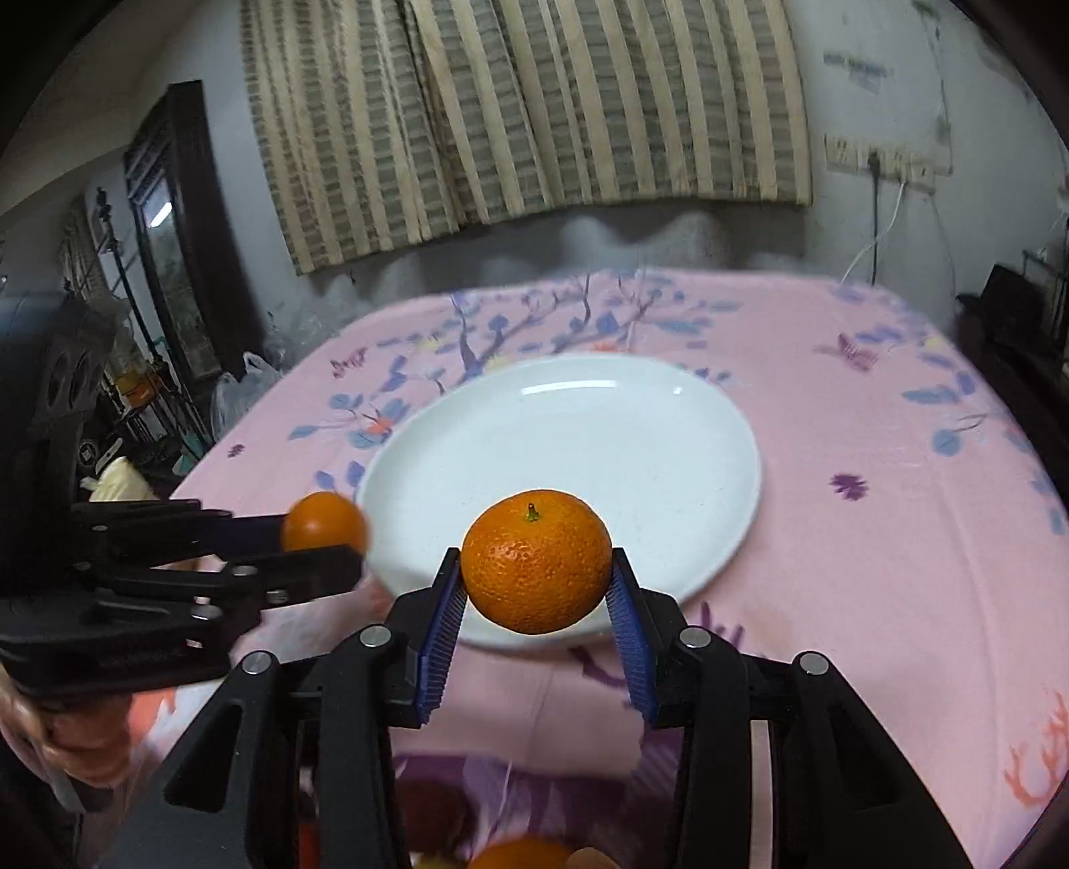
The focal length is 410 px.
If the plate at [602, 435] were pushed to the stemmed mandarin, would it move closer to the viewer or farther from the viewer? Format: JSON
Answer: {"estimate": "closer"}
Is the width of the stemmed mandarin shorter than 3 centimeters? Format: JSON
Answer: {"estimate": false}
